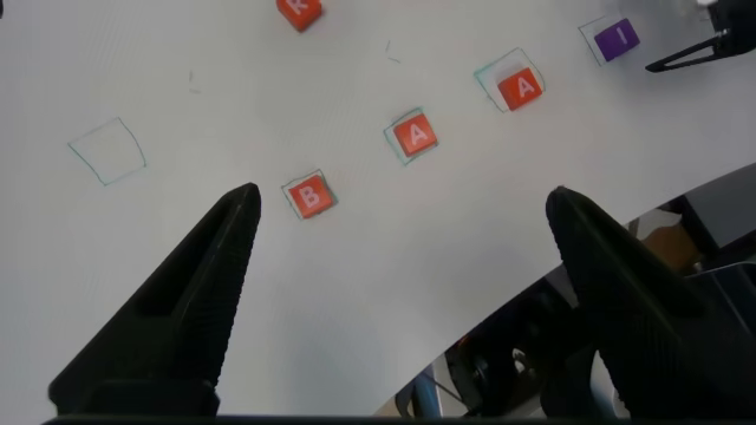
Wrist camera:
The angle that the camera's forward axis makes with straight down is 7 degrees.
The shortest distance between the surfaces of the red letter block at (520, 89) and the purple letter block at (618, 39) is 8.5 cm.
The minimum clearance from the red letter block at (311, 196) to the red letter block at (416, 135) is 7.8 cm.
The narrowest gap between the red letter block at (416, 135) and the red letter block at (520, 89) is 8.3 cm.
